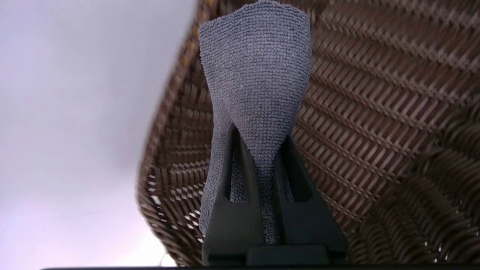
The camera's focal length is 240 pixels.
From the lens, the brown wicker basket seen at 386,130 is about 17.9 centimeters away.
